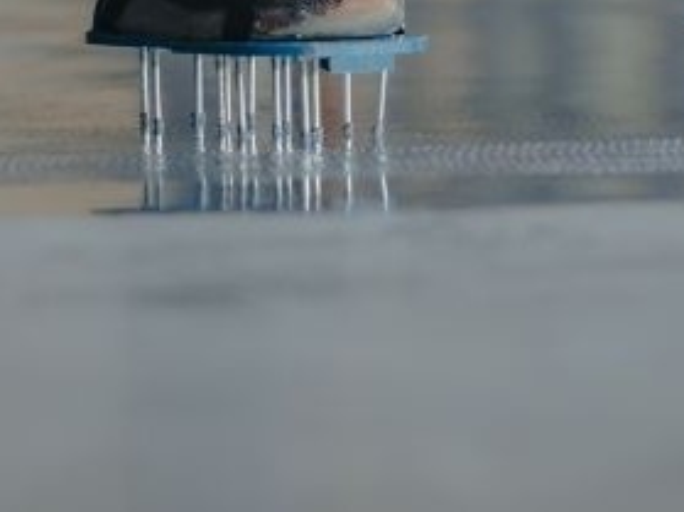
The shoe sole seen at (327, 25) is how far from the camera?
Estimated at 3.89 m.
Range to point (13, 451)?
2.87 m or so.
If I drew a straight line from point (680, 417) to the shoe sole seen at (327, 25), how long would it be?
1.02 m or so.
how far between point (182, 307) and point (462, 363)
About 0.23 m apart.
Need depth of point (462, 363) from the camera.
Maybe 3.06 m.
Guess how far point (680, 417) is from the lens.
The camera is 2.94 m from point (680, 417).
So how far away from us is point (182, 307) in this picture?
3.22 m from the camera.
